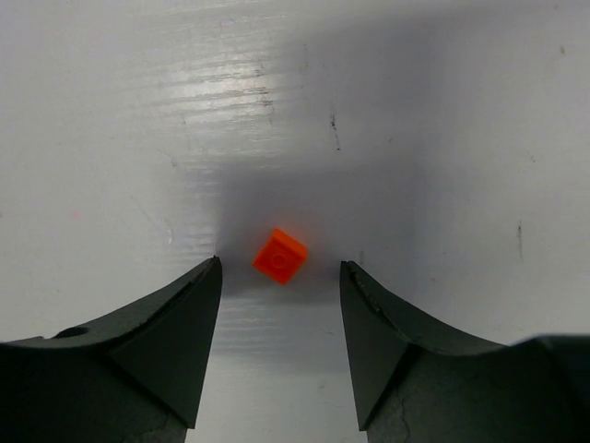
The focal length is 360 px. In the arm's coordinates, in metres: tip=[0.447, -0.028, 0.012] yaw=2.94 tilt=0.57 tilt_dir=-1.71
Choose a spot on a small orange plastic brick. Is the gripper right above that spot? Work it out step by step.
Small orange plastic brick: pixel (283, 254)
Spot straight below the gripper: (279, 266)
Offset right in the picture ≈ 0.001 m
Offset up in the picture ≈ 0.005 m
Picture right, in the arm's axes = (cos(yaw), sin(yaw)) = (cos(2.94), sin(2.94)) = (-0.980, 0.200)
Picture up, in the arm's axes = (-sin(yaw), cos(yaw)) = (-0.200, -0.980)
Move = offset right * picture right + offset up * picture up = 0.001 * (-0.980, 0.200) + 0.005 * (-0.200, -0.980) = (-0.002, -0.005) m
Goal = tip + move = (0.447, -0.028) + (-0.002, -0.005) = (0.445, -0.033) m
Distance to move = sqrt((-0.002)^2 + (-0.005)^2) = 0.005 m
Lined up (within 0.02 m)? 0.005 < 0.02, so yes
